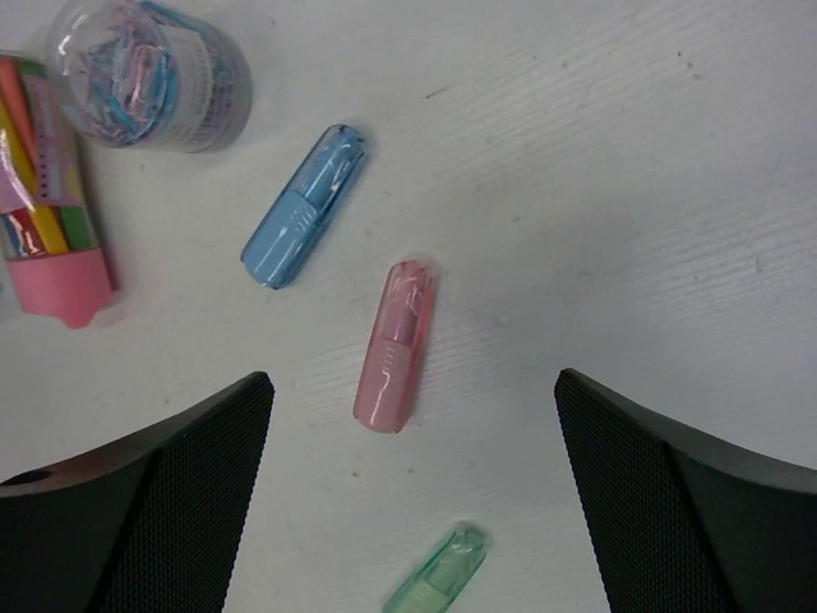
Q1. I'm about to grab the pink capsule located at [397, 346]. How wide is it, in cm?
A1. Around 2.6cm.

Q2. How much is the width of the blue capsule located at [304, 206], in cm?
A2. Around 2.5cm.

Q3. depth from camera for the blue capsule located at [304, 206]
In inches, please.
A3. Around 8.8in.

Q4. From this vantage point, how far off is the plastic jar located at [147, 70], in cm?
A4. Around 19.3cm.

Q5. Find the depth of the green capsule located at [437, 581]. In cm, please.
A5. Around 26.1cm.

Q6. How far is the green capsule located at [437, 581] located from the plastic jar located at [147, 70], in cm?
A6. Around 27.0cm.

